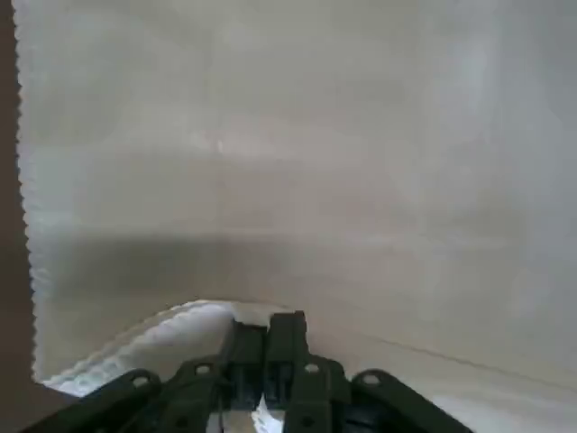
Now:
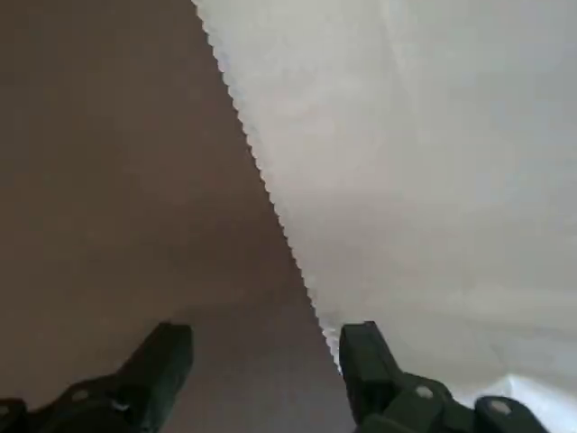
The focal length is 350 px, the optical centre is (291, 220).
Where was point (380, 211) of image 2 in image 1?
out of view
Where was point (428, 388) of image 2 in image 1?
on the gripper
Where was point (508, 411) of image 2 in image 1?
on the gripper
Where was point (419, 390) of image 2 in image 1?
on the gripper
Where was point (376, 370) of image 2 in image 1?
on the gripper
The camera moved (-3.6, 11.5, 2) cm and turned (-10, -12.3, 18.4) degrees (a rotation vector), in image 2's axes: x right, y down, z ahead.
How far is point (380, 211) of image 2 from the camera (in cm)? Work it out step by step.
Same point in image 1: out of view, so can't triangulate
Depth ≈ 19.0 cm
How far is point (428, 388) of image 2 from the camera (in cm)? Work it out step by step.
Same point in image 1: it moves with the camera, so can't triangulate
Depth ≈ 9.4 cm
